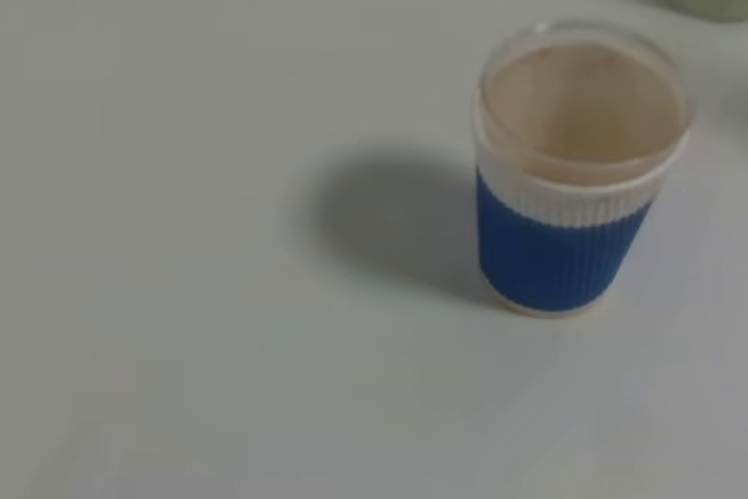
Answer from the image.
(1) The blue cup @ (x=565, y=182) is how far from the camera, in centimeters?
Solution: 21.9cm.
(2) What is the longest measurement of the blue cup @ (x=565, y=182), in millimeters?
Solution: 70mm.
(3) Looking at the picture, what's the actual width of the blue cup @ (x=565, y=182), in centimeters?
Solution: 4.0cm.
